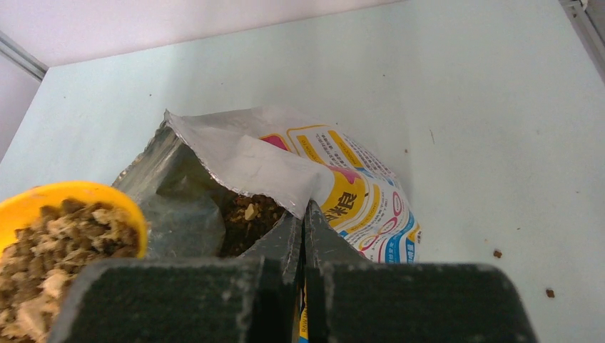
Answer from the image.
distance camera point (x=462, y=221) Approximately 39.8 cm.
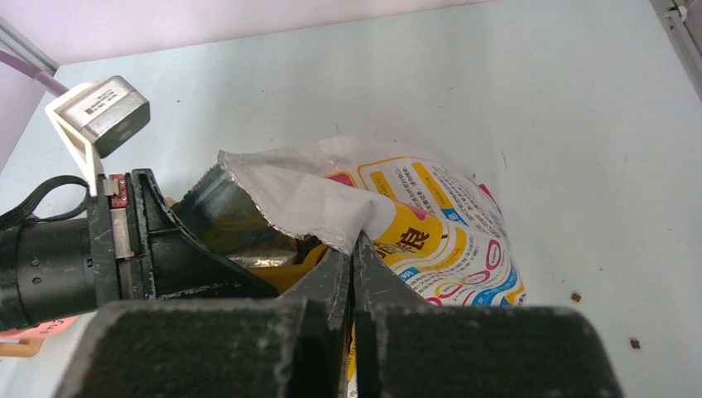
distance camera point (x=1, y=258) Approximately 17.9 cm.
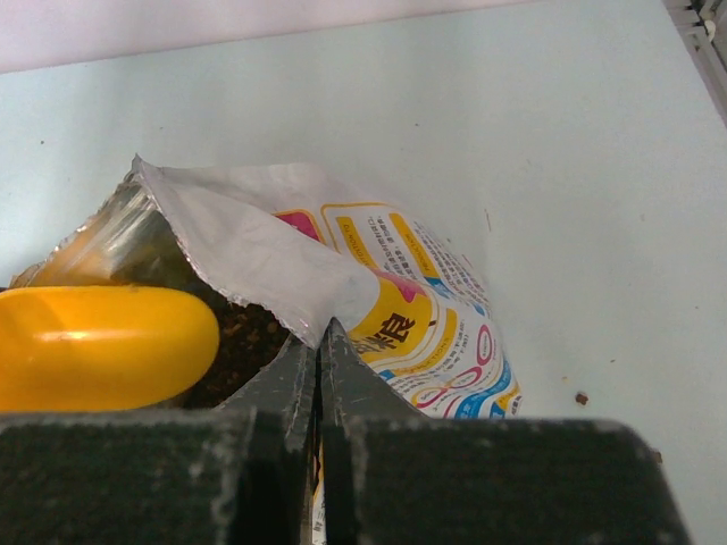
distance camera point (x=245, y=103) Approximately 58.8 cm.
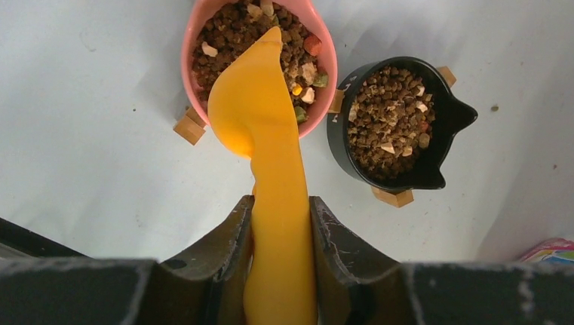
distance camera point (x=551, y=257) Approximately 39.2 cm.
